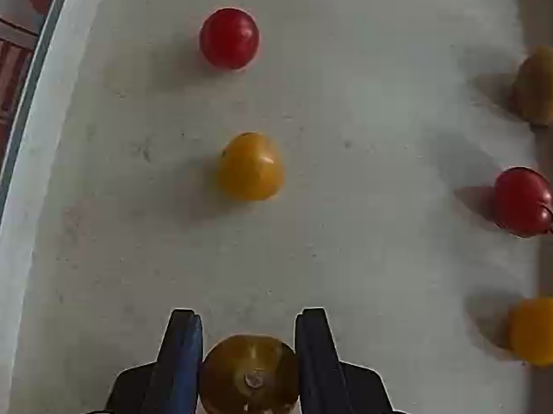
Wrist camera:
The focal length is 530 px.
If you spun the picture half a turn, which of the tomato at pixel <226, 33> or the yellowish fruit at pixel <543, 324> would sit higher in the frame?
The yellowish fruit.

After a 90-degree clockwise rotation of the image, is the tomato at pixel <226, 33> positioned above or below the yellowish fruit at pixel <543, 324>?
Above.

